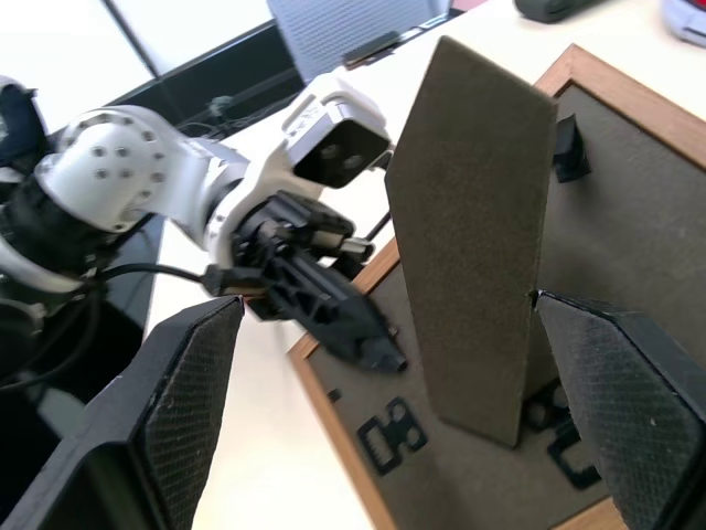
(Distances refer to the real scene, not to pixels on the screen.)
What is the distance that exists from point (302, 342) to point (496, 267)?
10.2 cm

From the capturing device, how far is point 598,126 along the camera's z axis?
5.25 inches

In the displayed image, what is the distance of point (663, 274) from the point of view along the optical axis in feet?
0.386

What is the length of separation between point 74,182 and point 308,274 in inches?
5.98

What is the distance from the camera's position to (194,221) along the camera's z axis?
0.805 feet

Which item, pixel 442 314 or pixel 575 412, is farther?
pixel 442 314

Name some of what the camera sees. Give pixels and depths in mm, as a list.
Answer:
- prop leg (474, 232): 109 mm

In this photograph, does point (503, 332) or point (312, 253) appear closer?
point (503, 332)

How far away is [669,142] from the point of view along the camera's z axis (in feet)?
0.395

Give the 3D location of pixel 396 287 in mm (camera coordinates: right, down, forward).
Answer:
(19, 9, 170)

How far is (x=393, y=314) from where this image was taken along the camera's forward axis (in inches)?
6.62

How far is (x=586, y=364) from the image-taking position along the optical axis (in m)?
0.082

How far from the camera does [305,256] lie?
18.6 centimetres

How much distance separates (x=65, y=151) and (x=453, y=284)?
0.225 m

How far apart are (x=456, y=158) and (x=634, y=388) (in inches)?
2.35

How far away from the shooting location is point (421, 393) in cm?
15.3

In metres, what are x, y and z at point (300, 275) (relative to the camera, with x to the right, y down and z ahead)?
(-0.019, 0.004, 0.178)

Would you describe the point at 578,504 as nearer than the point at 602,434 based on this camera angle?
No
